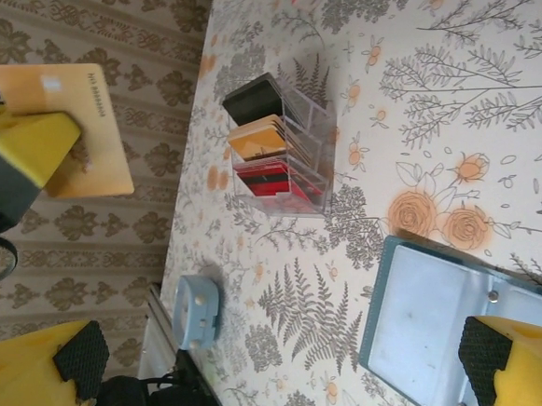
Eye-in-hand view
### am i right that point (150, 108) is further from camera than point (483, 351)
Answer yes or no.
yes

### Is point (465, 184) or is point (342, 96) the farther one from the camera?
point (342, 96)

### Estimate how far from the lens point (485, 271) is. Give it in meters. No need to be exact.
about 0.21 m

